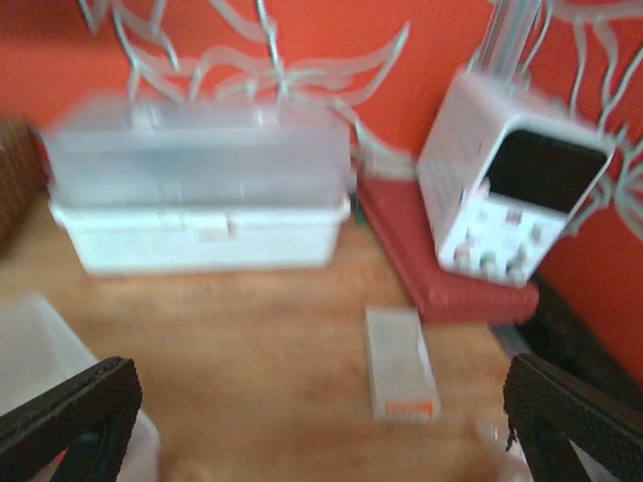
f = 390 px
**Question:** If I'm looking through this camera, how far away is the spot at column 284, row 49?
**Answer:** 0.458m, roughly.

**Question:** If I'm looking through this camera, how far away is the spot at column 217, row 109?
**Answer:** 0.375m, roughly.

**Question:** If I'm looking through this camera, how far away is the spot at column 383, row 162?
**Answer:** 0.551m, roughly.

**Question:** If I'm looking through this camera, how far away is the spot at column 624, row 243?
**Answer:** 0.338m, roughly.

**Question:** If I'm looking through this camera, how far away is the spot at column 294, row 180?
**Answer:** 0.352m, roughly.

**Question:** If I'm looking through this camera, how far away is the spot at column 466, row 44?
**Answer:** 0.481m, roughly.

